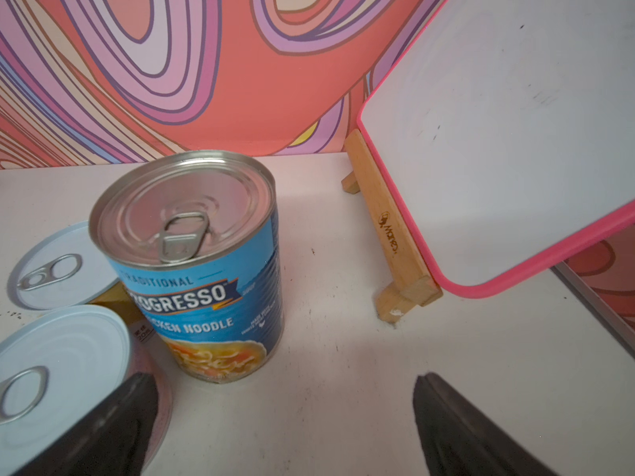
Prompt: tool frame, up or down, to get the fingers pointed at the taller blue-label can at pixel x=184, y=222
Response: up

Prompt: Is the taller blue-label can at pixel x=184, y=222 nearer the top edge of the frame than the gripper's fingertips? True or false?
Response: True

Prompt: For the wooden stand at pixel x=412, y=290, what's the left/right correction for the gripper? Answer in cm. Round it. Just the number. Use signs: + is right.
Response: +7

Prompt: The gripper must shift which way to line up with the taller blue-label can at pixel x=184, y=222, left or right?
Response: left

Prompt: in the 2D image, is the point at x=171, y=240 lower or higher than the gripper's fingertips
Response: Higher

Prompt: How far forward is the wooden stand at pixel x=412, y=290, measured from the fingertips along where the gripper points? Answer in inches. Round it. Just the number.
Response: 3

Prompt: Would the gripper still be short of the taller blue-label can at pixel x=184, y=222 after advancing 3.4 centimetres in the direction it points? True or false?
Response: True

